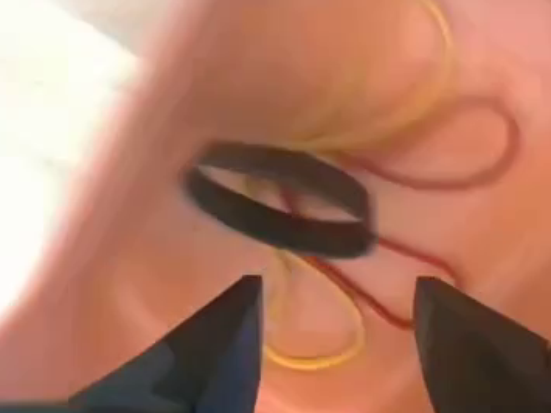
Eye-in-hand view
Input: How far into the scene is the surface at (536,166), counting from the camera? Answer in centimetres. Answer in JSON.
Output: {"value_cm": 15.1}
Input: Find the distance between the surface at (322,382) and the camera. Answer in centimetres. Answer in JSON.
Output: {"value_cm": 19.2}
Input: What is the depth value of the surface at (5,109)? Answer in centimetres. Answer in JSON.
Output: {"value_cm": 17.2}
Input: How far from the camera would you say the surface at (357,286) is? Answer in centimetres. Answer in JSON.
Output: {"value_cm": 17.6}
